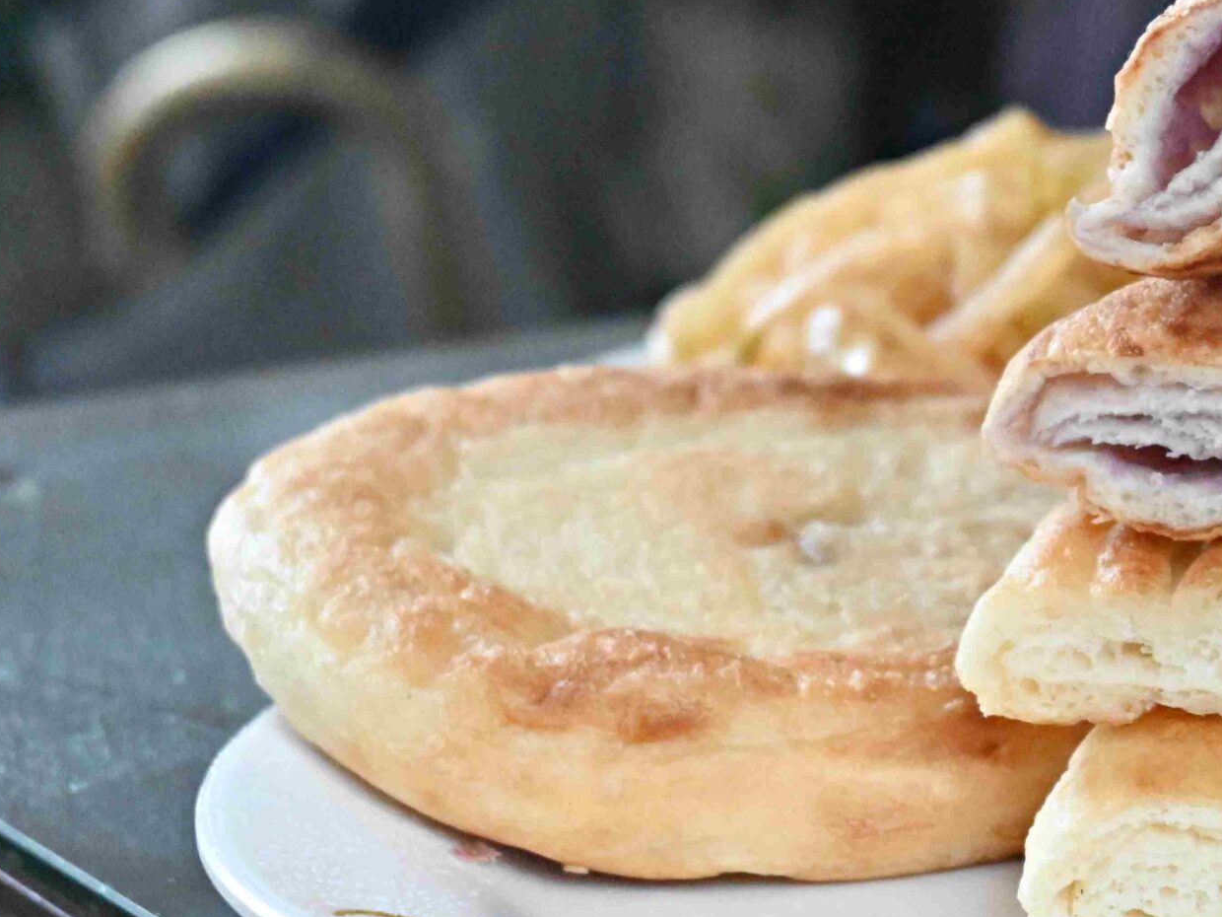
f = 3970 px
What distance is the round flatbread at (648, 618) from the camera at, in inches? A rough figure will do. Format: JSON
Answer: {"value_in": 17}
